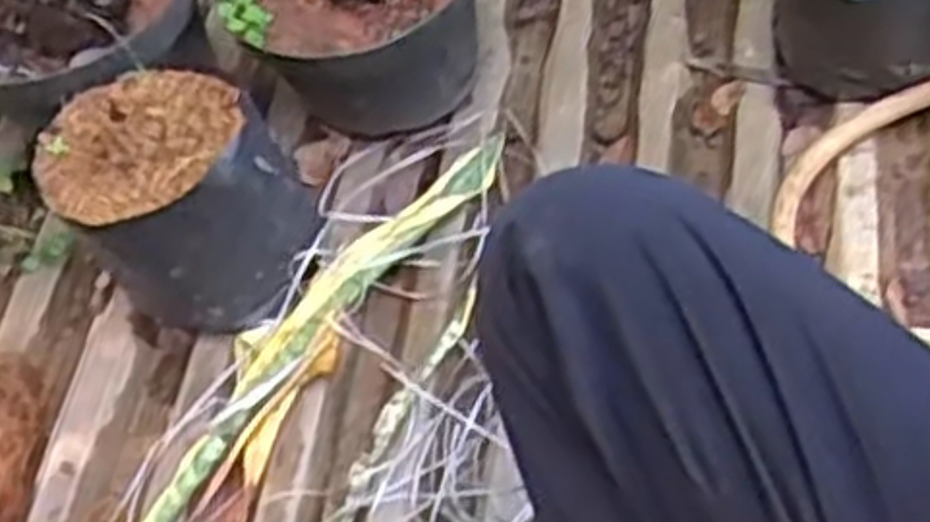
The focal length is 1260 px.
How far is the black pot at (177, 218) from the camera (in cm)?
96.1
